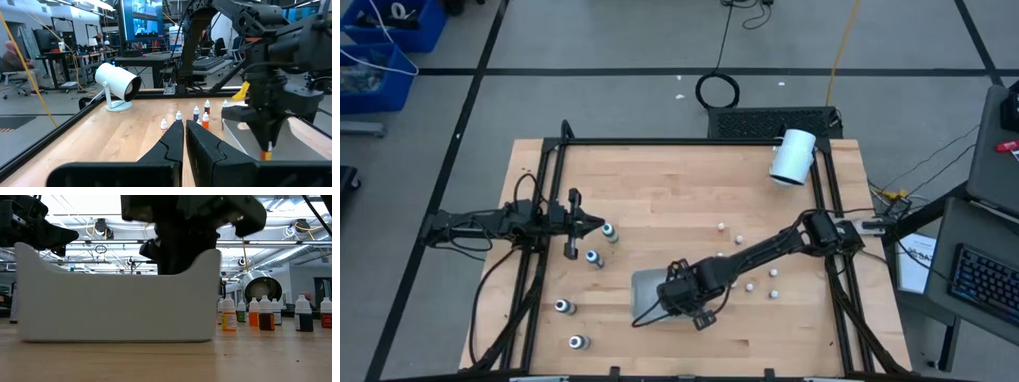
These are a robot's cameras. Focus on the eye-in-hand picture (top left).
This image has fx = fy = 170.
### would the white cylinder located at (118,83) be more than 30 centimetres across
No.

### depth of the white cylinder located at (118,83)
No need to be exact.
It's about 59 centimetres away.

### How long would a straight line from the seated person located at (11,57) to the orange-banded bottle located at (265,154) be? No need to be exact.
About 432 centimetres, straight-line.

